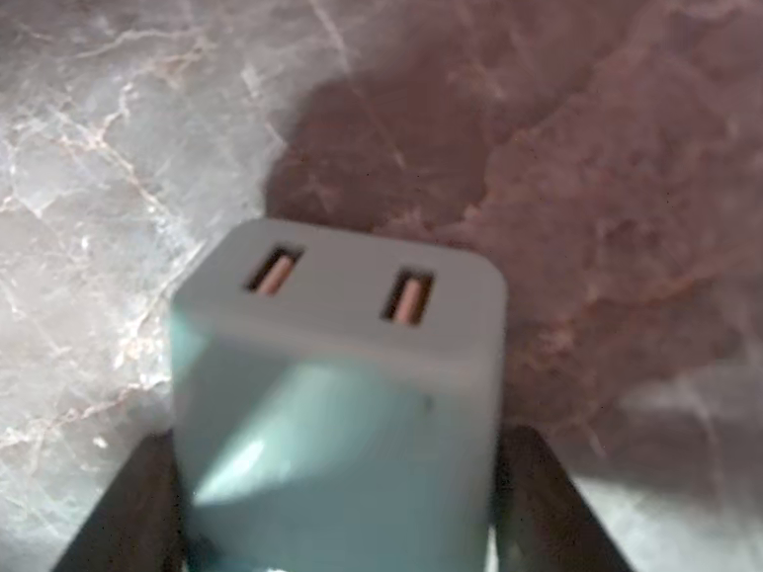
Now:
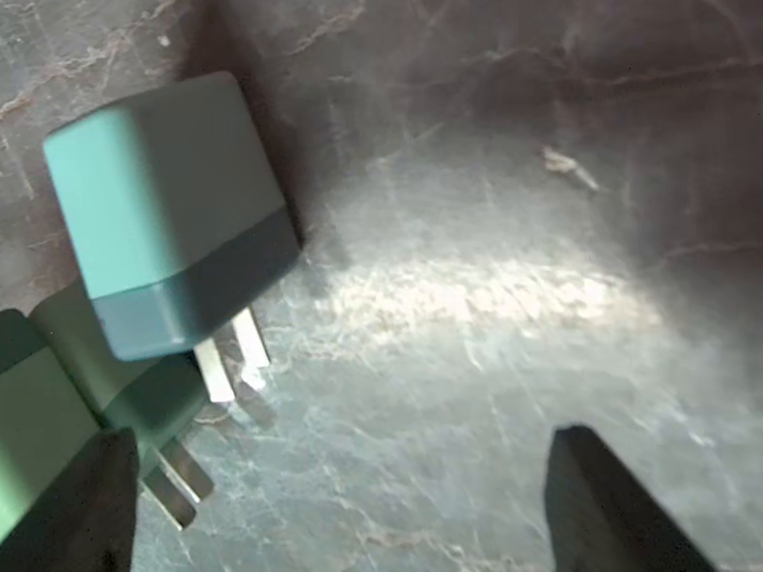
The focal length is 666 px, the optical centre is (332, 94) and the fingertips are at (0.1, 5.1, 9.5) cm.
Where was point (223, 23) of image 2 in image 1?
[167, 442]
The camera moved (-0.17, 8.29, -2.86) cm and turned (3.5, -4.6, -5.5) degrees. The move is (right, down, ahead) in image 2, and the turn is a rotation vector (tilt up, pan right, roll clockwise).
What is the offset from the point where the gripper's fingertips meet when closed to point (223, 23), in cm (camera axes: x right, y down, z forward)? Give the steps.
Same point in image 1: (167, 442)
Lens distortion: small
Corrected for the turn = (167, 442) rotated by (-3.5, 4.6, 5.5) degrees = (183, 473)
Shift in y = 473 - 23 = 450 px
Pixels from centre = 473 - 94 = 379 px
Depth = (focal length * move down - pixels from centre * move ahead) / shift = (666 * 8.29 - 379 * (-2.86)) / 450 = (5521.14 - (-1083.94)) / 450 = 6605.08 / 450 = 14.7 cm
Right of the camera = (x - centre x) * depth / focal length = (223 - 332) * 14.7 / 666 = -2.4 cm
Down from the camera = (y - centre y) * depth / focal length = (23 - 94) * 14.7 / 666 = -1.6 cm
Offset = (right, down, depth) - fingertips = (-2.4, -1.6, 14.7) - (0.1, 5.1, 9.5) = (-2.5, -6.7, 5.2) cm
If I closed now, would that point be between the fingertips? no
